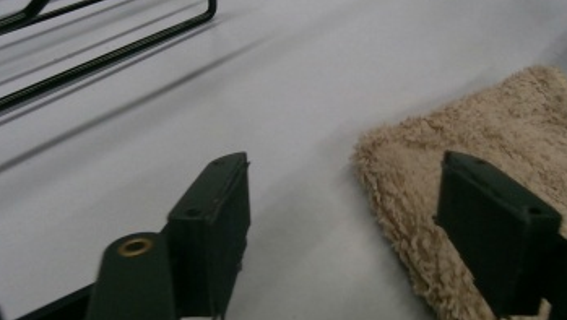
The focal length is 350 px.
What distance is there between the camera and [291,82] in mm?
170

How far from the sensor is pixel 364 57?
0.184 m

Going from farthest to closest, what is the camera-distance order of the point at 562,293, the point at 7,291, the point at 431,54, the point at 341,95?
the point at 431,54, the point at 341,95, the point at 7,291, the point at 562,293

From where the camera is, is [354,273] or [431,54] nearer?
[354,273]

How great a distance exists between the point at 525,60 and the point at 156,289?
0.754 feet

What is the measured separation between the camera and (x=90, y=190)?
13.6 cm

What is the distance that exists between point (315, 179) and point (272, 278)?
0.044m

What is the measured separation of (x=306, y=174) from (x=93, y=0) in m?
0.135

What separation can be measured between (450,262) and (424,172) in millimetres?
34

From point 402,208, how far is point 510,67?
0.131 m

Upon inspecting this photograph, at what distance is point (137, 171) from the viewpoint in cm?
14.1

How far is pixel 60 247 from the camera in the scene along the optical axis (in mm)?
125

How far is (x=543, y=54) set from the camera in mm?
203

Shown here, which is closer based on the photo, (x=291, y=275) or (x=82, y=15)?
(x=291, y=275)

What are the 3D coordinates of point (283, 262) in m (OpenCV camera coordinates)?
(0.000, 0.038, 0.130)

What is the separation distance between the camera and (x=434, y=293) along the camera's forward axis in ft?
0.388

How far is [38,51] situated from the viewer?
162 mm

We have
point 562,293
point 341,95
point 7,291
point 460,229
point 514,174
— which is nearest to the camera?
point 562,293

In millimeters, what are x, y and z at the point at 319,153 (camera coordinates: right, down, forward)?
(16, -3, 153)

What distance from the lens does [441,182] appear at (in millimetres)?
92

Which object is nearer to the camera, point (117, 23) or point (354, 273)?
point (354, 273)

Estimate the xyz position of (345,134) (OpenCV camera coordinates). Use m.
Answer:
(0.028, -0.012, 0.160)

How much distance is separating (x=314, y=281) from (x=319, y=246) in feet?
0.044
